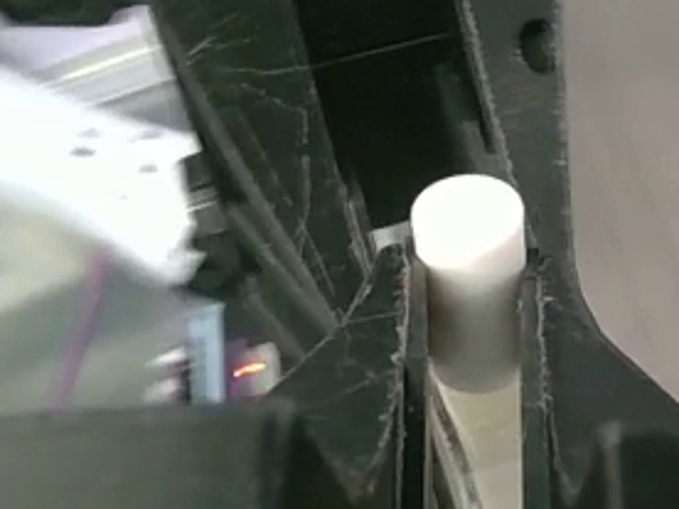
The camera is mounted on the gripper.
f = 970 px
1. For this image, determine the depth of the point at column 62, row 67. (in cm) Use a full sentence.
From the viewpoint of this photo, the point at column 62, row 67 is 77.4 cm away.
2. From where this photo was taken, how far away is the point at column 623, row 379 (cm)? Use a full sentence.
In camera coordinates, the point at column 623, row 379 has a depth of 9.6 cm.
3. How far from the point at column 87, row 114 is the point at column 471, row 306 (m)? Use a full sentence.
Going straight from the point at column 471, row 306 to the point at column 87, row 114 covers 0.372 m.
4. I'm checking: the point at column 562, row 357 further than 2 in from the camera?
yes
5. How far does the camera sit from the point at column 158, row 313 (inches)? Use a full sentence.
The point at column 158, row 313 sits 25.9 in from the camera.
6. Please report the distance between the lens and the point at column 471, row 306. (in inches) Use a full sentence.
Along the camera's viewing axis, the point at column 471, row 306 is 5.2 in out.
